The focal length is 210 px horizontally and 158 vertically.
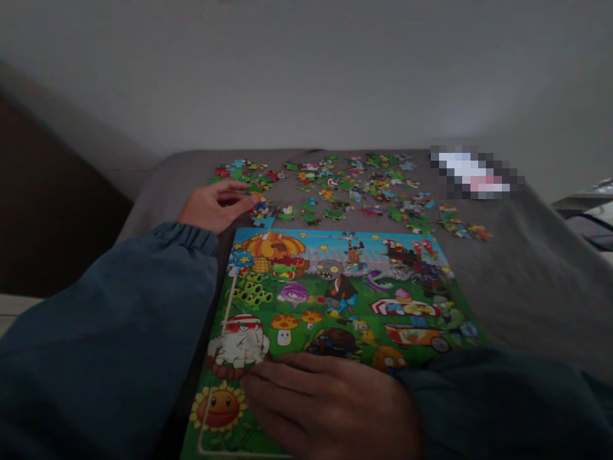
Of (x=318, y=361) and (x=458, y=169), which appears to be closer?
(x=318, y=361)

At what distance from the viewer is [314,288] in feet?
0.845

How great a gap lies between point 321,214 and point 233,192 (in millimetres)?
145

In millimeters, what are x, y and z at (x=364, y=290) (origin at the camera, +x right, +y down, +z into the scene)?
(71, 101, 269)

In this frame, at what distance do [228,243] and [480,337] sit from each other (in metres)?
0.330

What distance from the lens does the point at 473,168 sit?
0.436 m

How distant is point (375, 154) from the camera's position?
1.497 feet

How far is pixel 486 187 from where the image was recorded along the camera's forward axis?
0.426 meters

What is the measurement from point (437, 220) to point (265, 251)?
0.940 feet

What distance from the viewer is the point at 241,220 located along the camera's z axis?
0.310 m

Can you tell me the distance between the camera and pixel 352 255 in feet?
0.982

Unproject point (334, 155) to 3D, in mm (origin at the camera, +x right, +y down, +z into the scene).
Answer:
(56, -206, 443)

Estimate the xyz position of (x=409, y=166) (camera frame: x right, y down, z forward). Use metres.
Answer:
(0.204, -0.169, 0.446)

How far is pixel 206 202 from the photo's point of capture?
0.781 ft

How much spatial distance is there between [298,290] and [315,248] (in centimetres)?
8.2

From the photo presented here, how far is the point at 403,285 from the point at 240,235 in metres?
0.236

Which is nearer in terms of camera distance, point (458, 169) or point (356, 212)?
point (356, 212)

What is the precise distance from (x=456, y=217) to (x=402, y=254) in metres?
0.144

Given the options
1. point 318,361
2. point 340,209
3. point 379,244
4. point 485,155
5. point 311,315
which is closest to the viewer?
point 318,361

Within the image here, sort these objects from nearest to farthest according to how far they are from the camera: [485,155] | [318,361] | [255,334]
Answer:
[318,361]
[255,334]
[485,155]

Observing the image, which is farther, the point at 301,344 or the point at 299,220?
the point at 299,220

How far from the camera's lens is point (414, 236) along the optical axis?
0.336 metres

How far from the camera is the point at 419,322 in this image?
251 millimetres
